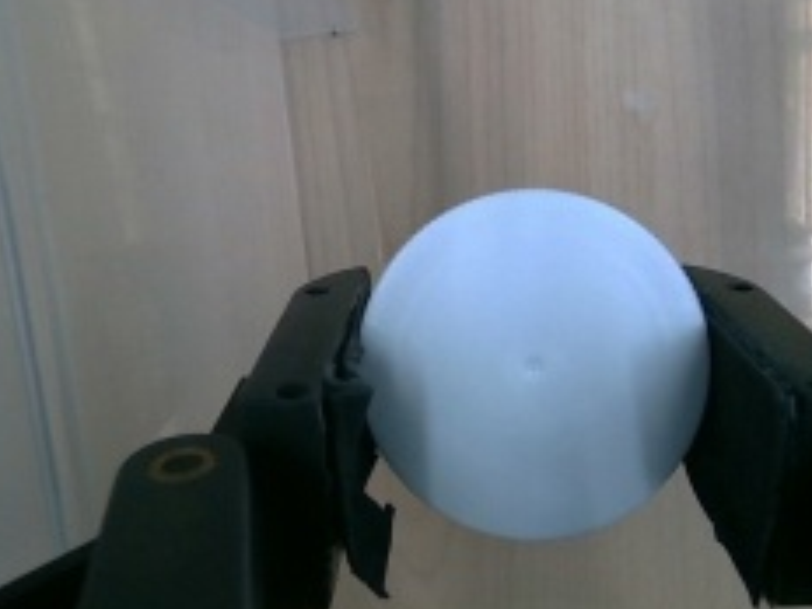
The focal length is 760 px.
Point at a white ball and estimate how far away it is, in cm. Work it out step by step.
Position in the image: (533, 330)
Edge pixels: (533, 190), (533, 537)
Size in the image = 537 - 190 = 347 px
Actual size: about 4.0 cm
Depth = focal length * actual size / size in the image = 760 * 4.0 / 347 = 8.8 cm
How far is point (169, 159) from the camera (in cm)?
15.2
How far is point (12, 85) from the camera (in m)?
0.151
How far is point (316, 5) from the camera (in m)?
0.146
